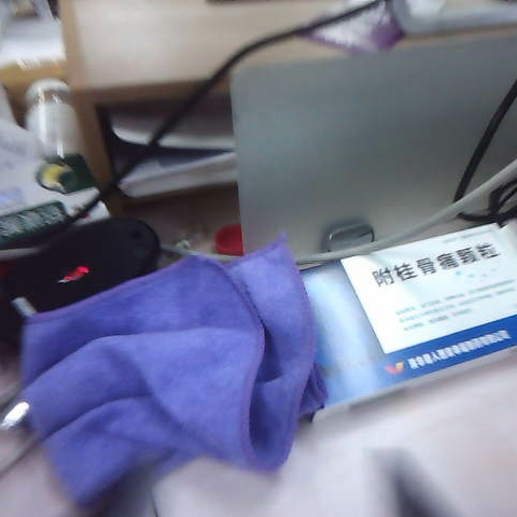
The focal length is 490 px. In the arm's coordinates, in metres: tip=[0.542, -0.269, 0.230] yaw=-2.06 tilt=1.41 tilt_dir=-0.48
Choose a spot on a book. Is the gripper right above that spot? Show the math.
Book: pixel (449, 292)
Spot straight below the gripper: below the image
Offset right in the image ≈ 0.097 m
Offset up in the image ≈ 0.202 m
Image right, in the arm's axes = (cos(yaw), sin(yaw)) = (cos(-2.06), sin(-2.06)) = (-0.470, -0.883)
Image up, in the arm's axes = (-sin(yaw), cos(yaw)) = (0.883, -0.470)
Move = offset right * image right + offset up * image up = 0.097 * (-0.470, -0.883) + 0.202 * (0.883, -0.470) = (0.133, -0.181) m
New position = tip + move = (0.542, -0.269) + (0.133, -0.181) = (0.675, -0.450) m
Length of the move = sqrt(0.133^2 + (-0.181)^2) = 0.225 m
Lined up (within 0.02 m)? 0.225 >= 0.02, so no
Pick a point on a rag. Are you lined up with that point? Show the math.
Rag: pixel (170, 367)
Spot straight below the gripper: below the image
Offset right in the image ≈ -0.072 m
Offset up in the image ≈ 0.121 m
Image right, in the arm's axes = (cos(yaw), sin(yaw)) = (cos(-2.06), sin(-2.06)) = (-0.470, -0.883)
Image up, in the arm's axes = (-sin(yaw), cos(yaw)) = (0.883, -0.470)
Move = offset right * image right + offset up * image up = -0.072 * (-0.470, -0.883) + 0.121 * (0.883, -0.470) = (0.141, 0.007) m
New position = tip + move = (0.542, -0.269) + (0.141, 0.007) = (0.683, -0.262) m
Length of the move = sqrt(0.141^2 + 0.007^2) = 0.141 m
Lined up (within 0.02 m)? 0.141 >= 0.02, so no
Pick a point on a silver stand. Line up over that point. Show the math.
Silver stand: pixel (395, 141)
Spot straight below the gripper: below the image
Offset right in the image ≈ 0.061 m
Offset up in the image ≈ 0.285 m
Image right, in the arm's axes = (cos(yaw), sin(yaw)) = (cos(-2.06), sin(-2.06)) = (-0.470, -0.883)
Image up, in the arm's axes = (-sin(yaw), cos(yaw)) = (0.883, -0.470)
Move = offset right * image right + offset up * image up = 0.061 * (-0.470, -0.883) + 0.285 * (0.883, -0.470) = (0.223, -0.188) m
New position = tip + move = (0.542, -0.269) + (0.223, -0.188) = (0.765, -0.457) m
Length of the move = sqrt(0.223^2 + (-0.188)^2) = 0.292 m
Lined up before moving (within 0.02 m)? 0.292 >= 0.02, so no
